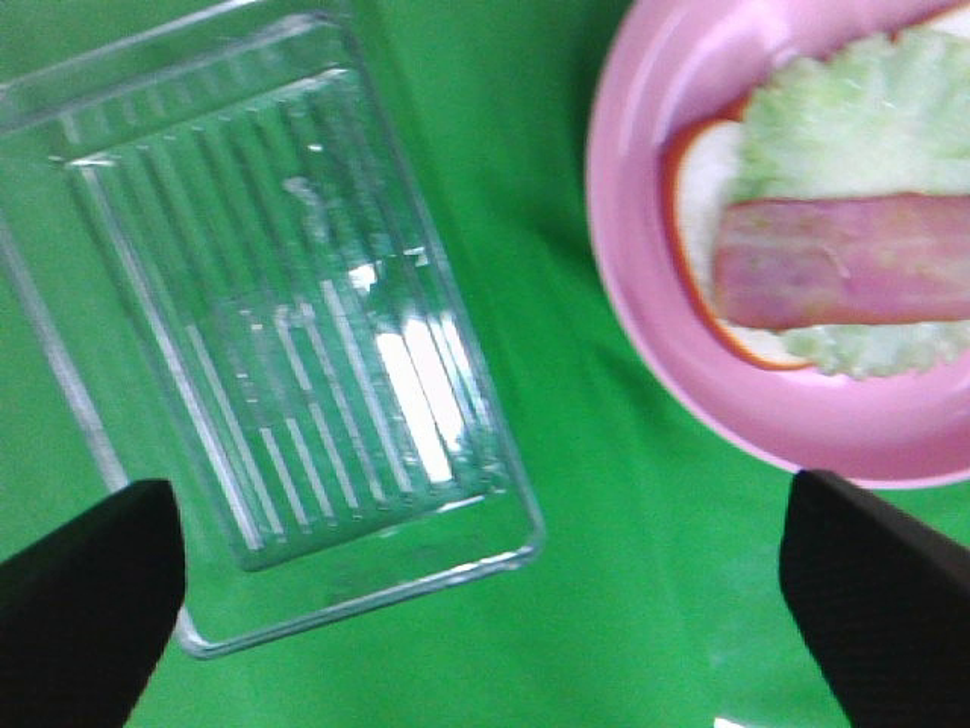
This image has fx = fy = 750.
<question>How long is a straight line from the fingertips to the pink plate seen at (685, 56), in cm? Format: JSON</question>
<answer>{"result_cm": 20.8}</answer>
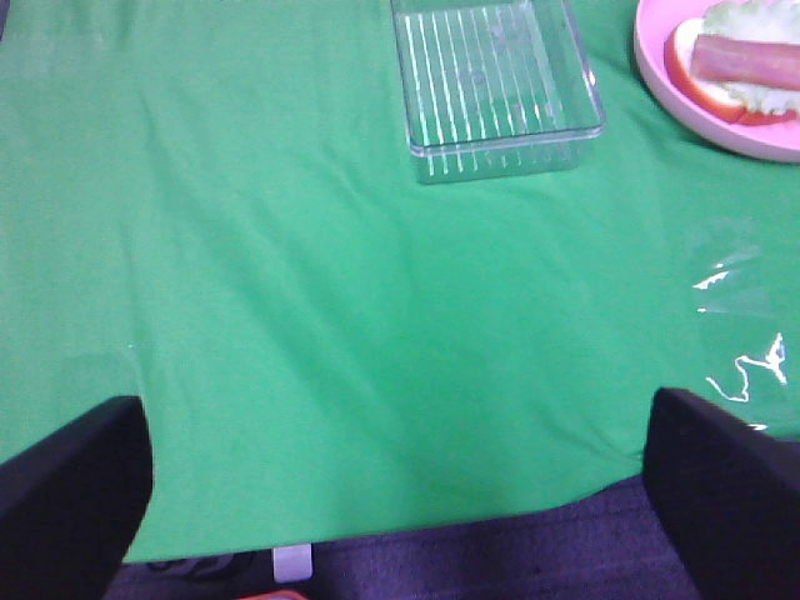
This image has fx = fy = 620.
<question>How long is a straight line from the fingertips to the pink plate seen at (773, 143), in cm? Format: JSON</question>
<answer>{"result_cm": 41.6}</answer>
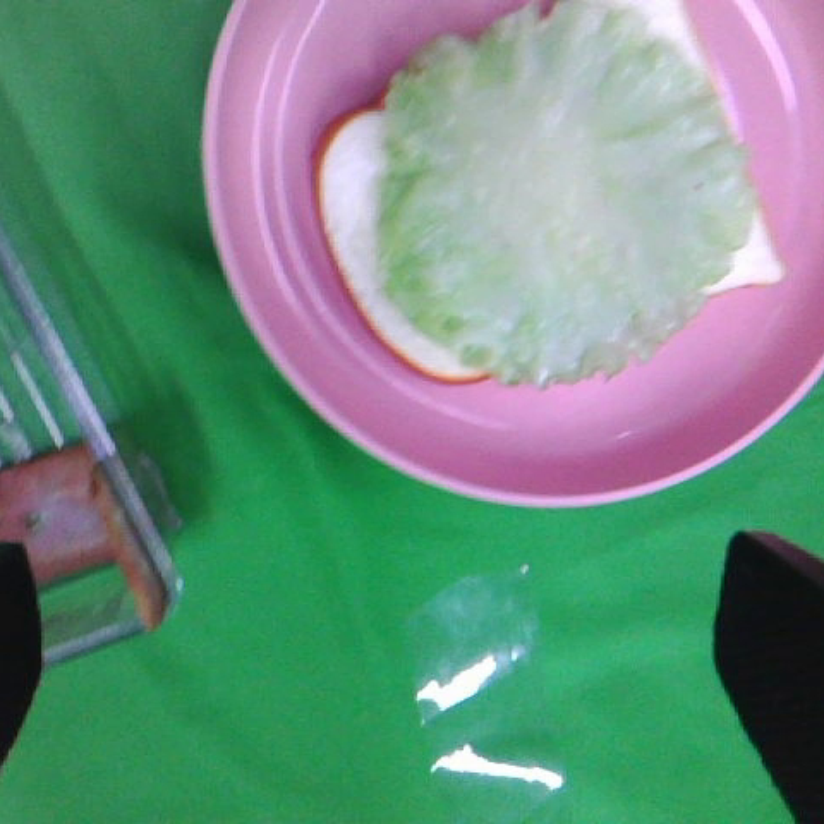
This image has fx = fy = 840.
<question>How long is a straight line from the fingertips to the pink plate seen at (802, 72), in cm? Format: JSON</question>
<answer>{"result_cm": 23.5}</answer>
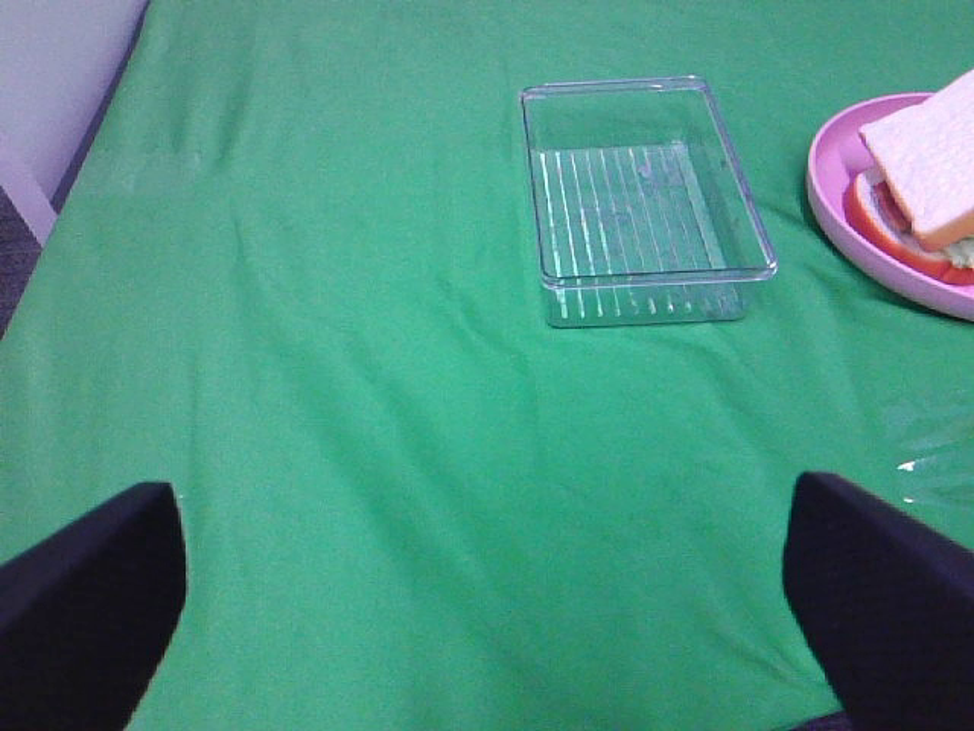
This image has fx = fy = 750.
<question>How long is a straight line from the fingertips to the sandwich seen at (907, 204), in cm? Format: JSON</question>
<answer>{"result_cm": 44.9}</answer>
